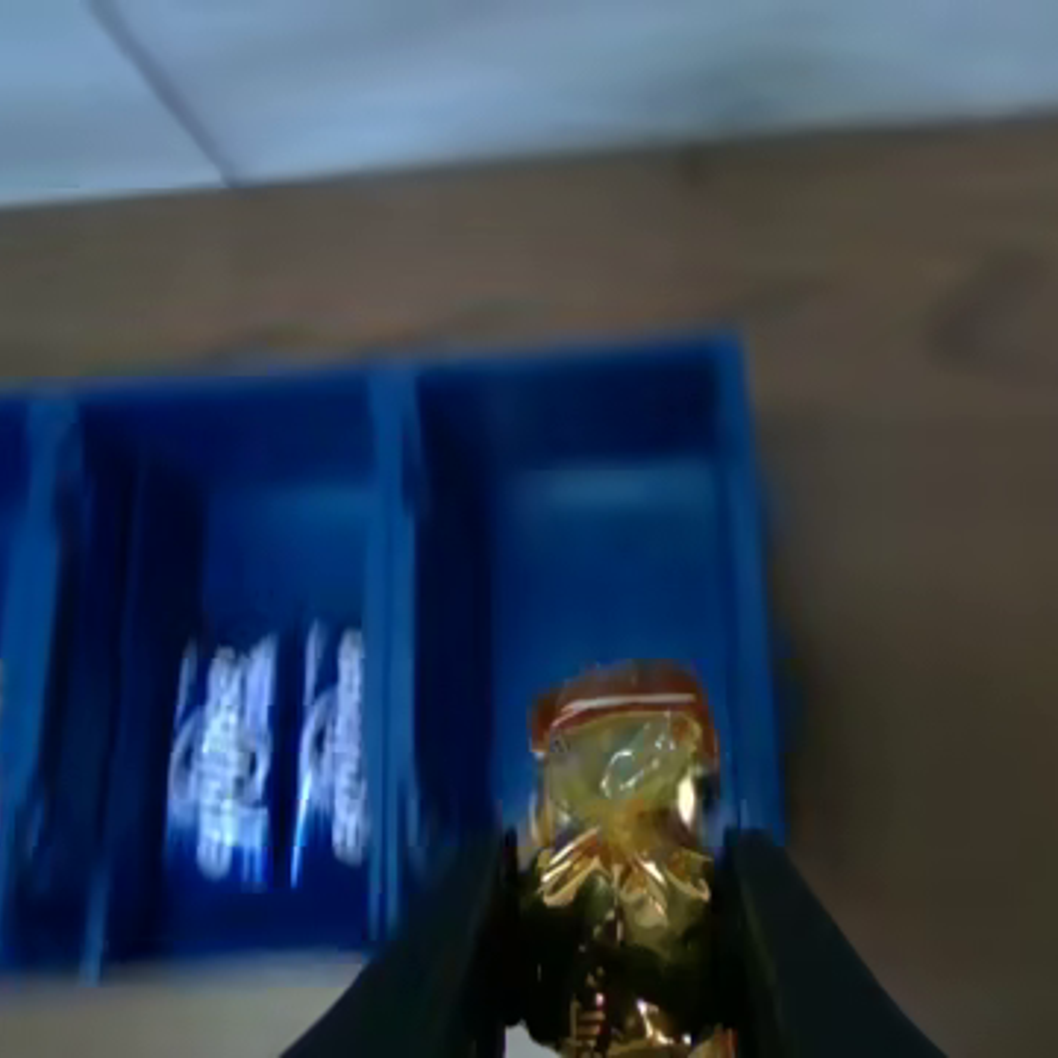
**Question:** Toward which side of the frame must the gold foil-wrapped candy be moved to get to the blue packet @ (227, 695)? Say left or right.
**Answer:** left

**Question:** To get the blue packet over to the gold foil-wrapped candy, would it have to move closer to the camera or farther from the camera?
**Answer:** closer

